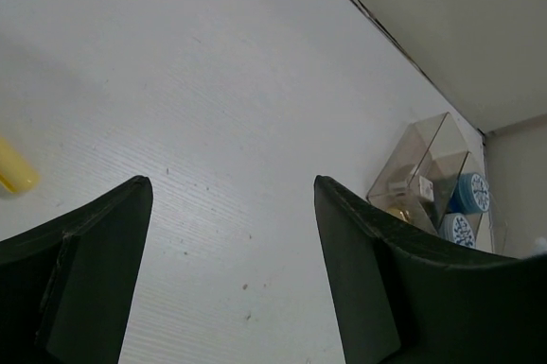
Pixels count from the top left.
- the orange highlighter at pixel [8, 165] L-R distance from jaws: 14.9 centimeters to the left
